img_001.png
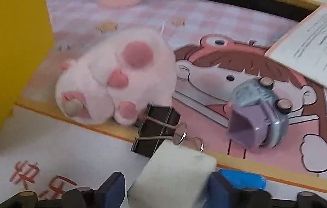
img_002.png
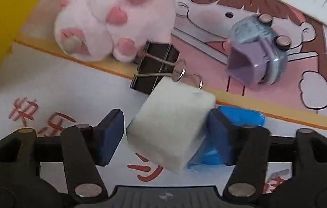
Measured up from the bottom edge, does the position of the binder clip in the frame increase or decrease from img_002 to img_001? Decrease.
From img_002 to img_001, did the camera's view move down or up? Up.
